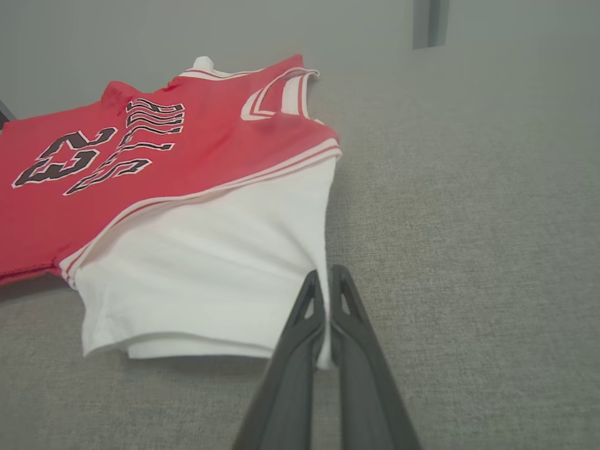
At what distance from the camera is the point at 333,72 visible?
0.33 m

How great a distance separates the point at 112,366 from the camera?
0.490 ft

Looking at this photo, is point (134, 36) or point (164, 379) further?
point (134, 36)

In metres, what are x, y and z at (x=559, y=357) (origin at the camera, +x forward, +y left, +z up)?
(0.115, -0.104, -0.053)

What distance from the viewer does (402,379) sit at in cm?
12.3

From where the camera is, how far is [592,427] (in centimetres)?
9.9

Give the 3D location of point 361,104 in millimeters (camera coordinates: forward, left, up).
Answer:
(266, -54, 106)

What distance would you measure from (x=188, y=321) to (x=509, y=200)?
7.01 inches

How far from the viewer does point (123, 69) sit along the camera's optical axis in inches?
25.87

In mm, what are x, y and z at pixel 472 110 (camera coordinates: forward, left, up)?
(231, -135, 90)

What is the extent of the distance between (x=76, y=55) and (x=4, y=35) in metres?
0.13

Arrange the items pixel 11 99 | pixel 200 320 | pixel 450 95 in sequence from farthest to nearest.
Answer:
pixel 11 99 > pixel 450 95 > pixel 200 320

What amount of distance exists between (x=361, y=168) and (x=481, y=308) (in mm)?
111

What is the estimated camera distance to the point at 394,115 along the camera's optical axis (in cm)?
24.3

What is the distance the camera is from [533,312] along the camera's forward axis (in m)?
0.13

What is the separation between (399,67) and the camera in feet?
1.02

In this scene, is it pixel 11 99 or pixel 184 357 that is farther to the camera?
pixel 11 99

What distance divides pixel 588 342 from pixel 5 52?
956 millimetres

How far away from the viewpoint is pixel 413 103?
0.25 metres

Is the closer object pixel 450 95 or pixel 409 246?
pixel 409 246

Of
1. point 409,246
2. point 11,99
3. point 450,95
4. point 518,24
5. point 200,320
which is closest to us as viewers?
point 200,320

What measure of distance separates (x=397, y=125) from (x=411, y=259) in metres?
0.12

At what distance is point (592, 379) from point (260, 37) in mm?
697
